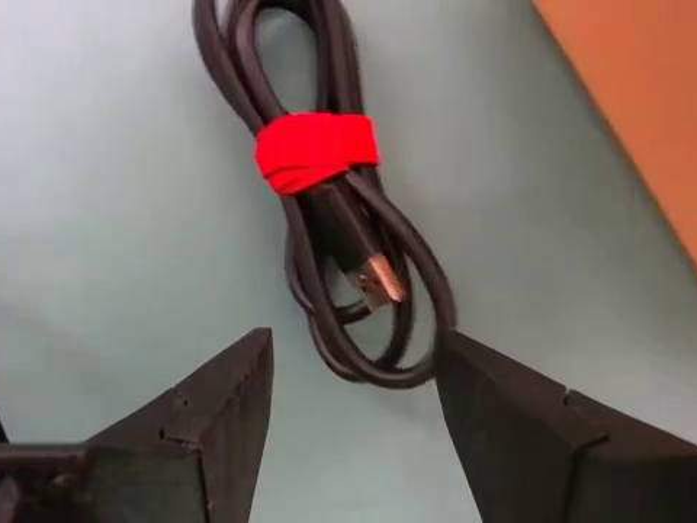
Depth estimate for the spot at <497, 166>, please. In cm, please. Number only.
14.9
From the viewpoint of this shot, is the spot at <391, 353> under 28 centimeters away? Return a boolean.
True
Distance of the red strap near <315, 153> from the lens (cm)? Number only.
11.7
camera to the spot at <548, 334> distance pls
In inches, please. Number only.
6.0
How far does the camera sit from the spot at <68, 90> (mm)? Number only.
141
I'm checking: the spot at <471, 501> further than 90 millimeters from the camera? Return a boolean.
True
